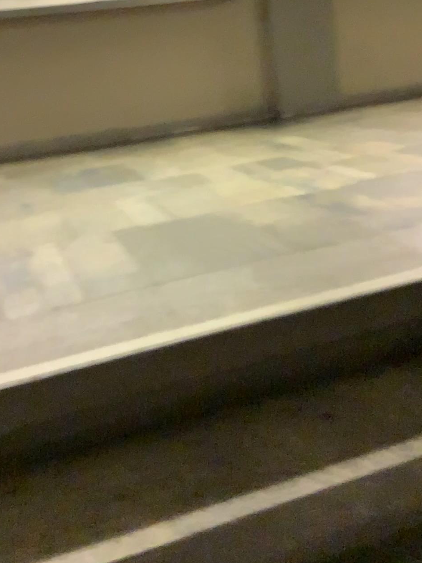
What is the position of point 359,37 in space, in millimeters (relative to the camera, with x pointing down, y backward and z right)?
(-1558, -4466, 949)

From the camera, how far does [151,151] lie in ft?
11.9

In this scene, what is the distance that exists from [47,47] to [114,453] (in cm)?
328

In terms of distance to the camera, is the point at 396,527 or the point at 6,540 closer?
the point at 6,540

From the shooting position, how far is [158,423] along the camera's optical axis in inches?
51.4

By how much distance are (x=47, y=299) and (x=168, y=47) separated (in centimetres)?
302

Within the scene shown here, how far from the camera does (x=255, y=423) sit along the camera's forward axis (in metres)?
1.27

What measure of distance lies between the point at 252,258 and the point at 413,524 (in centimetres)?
67

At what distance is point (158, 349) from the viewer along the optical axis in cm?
124

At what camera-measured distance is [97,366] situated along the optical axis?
1.22 m

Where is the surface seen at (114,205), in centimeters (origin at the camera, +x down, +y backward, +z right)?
(-26, -241, -32)

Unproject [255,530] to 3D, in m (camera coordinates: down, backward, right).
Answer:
(0.36, -1.08, 0.06)

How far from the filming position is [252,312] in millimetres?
1319

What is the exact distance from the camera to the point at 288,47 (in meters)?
4.36

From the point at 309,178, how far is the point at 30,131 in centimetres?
218

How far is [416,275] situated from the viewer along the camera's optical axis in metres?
1.36

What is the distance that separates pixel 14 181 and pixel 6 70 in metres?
1.10

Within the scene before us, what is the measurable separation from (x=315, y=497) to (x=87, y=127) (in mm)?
3424

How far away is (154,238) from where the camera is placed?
192 cm
